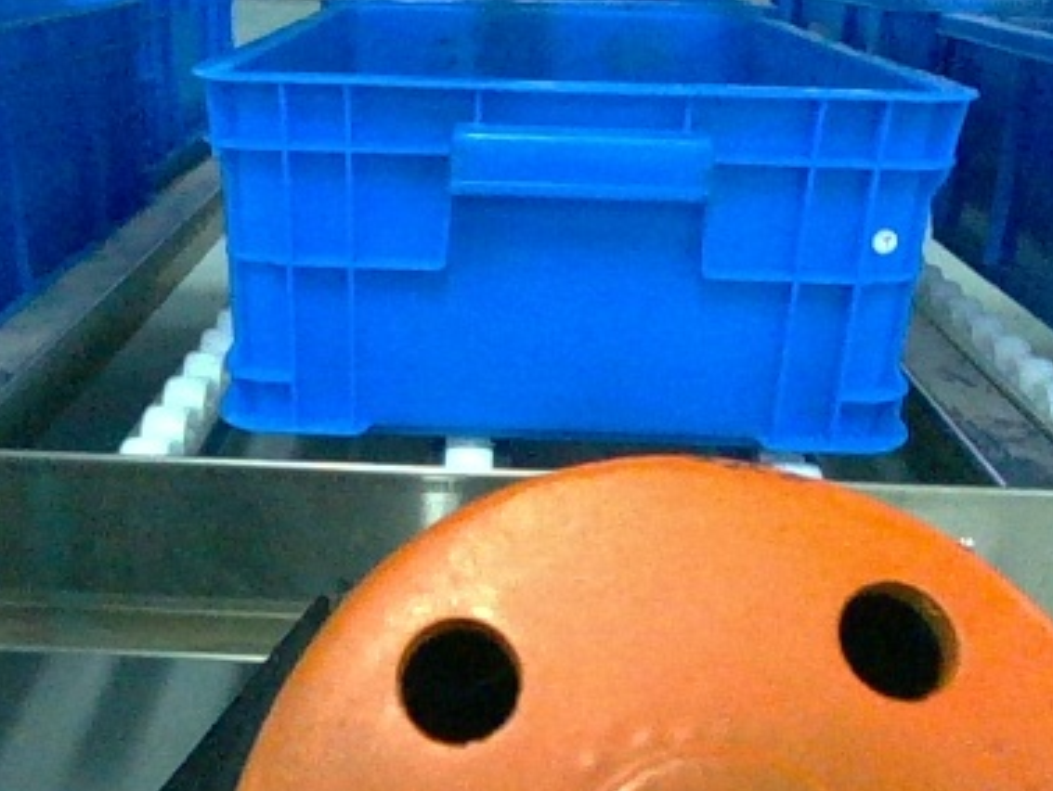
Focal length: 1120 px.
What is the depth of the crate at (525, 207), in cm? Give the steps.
Actual size ~ 28.5 cm
Edges: (228, 197), (929, 221)
Size in pixels = sqrt((929 - 228)**2 + (221 - 197)**2) = 701 px
Depth = focal length * actual size / size in pixels = 1120 * 28.5 / 701 = 45.5 cm
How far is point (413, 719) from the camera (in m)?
0.075
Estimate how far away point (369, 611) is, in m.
0.080
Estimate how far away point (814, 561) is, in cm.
7.8
